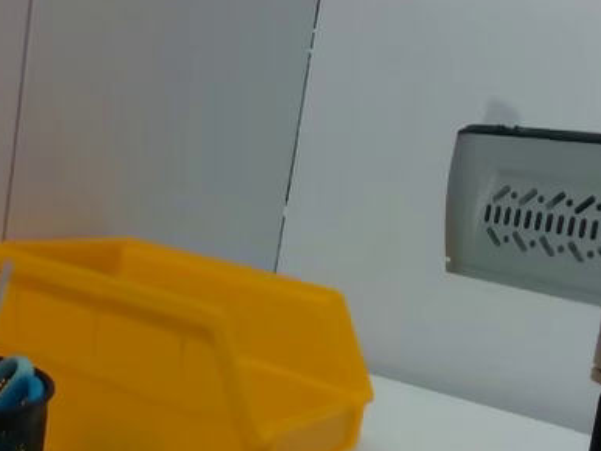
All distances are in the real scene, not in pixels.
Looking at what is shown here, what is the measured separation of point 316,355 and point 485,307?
0.323 meters

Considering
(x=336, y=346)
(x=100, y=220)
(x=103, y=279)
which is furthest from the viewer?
(x=100, y=220)

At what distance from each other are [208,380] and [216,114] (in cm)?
35.1

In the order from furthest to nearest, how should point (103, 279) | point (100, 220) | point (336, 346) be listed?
point (100, 220) → point (336, 346) → point (103, 279)

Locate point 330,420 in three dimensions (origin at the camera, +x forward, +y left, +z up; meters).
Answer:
(0.555, -0.017, -0.115)

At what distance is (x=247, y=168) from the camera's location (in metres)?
0.868

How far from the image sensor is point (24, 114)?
59.1cm

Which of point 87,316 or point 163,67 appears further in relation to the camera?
point 163,67

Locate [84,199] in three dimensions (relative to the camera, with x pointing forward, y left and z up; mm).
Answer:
(660, 150, 18)

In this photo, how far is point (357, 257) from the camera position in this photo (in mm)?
930

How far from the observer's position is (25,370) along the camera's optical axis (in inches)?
14.67

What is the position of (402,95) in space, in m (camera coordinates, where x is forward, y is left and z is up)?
(0.907, -0.097, 0.123)

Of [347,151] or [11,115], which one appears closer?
[11,115]

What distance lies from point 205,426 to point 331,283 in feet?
1.474

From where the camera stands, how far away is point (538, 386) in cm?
87.1

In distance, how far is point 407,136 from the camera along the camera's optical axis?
35.70 inches

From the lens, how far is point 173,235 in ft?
2.546

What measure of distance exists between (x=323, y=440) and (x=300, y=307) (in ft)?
0.311

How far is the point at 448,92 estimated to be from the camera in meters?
0.891

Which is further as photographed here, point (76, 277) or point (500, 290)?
point (500, 290)

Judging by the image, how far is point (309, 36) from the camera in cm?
93.3

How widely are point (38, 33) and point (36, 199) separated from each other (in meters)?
0.105

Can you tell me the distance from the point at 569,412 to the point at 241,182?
0.364 metres
